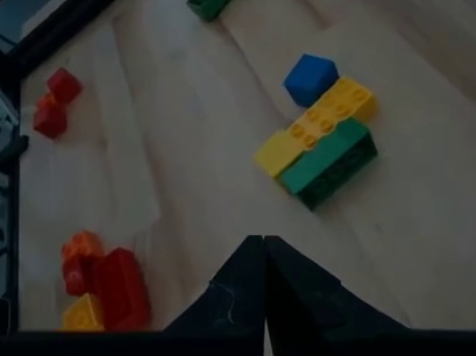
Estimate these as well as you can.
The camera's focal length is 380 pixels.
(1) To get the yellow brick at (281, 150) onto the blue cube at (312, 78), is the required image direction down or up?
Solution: Up.
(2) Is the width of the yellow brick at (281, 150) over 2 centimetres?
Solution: Yes.
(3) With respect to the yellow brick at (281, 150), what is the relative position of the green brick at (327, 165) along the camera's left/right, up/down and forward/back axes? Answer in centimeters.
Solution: 3 centimetres right, 1 centimetre down, 2 centimetres back.
